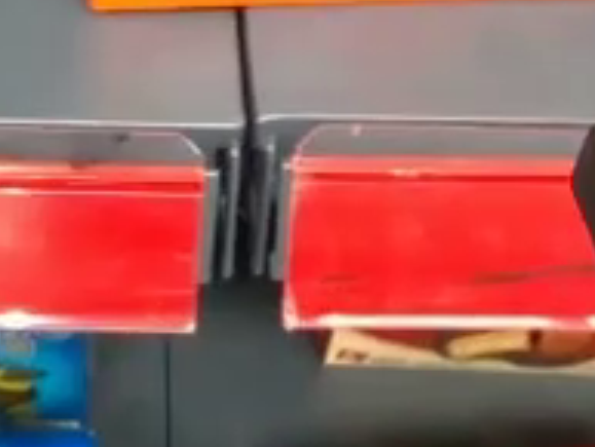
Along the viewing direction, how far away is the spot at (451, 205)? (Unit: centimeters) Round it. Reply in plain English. Around 25cm.
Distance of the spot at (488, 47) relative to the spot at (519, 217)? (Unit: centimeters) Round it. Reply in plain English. Roughly 5cm.
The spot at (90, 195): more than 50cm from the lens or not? No
